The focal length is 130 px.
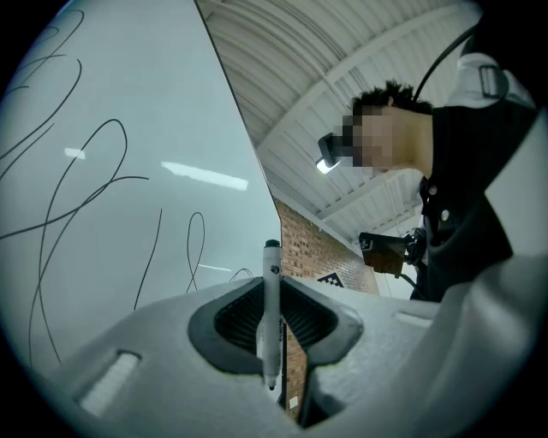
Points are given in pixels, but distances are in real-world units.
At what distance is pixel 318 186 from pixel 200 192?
213.1 cm

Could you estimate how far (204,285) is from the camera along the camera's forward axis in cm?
14.0

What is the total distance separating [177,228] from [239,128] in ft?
1.151

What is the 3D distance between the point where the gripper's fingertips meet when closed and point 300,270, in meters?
1.392

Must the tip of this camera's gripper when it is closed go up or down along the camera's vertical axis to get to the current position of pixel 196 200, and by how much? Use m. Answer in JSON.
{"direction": "up", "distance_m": 0.077}

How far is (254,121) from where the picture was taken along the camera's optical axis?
1276 mm

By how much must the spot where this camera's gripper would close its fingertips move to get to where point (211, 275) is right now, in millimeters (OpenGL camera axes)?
(-93, -24, -48)

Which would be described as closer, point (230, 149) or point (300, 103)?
point (230, 149)

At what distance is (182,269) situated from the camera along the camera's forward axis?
115 mm

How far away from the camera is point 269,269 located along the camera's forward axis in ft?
0.340

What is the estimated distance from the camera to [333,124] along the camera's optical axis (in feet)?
4.182

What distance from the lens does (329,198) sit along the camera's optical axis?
2307mm

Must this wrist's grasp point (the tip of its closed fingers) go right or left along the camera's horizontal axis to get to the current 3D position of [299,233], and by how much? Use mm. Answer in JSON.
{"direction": "right", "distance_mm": 325}

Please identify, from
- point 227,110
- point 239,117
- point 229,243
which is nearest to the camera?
point 229,243

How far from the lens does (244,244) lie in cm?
27.7

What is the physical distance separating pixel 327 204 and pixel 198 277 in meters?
2.566

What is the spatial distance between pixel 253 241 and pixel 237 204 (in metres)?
0.108

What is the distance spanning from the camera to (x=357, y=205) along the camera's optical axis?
8.119 ft

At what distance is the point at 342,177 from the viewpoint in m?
1.923

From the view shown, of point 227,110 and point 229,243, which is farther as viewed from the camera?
point 227,110

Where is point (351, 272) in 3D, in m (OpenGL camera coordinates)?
(1.739, -1.232, -2.553)

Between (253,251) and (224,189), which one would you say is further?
(253,251)

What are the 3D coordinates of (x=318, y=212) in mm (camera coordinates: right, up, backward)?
(928, 119, -2623)

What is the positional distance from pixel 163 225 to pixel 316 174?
2035 mm

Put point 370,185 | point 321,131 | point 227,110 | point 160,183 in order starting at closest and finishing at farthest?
point 160,183 < point 227,110 < point 321,131 < point 370,185

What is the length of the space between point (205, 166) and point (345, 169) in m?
2.134

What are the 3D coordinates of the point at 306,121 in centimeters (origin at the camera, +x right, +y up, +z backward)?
(36.7, 112.6, -128.1)
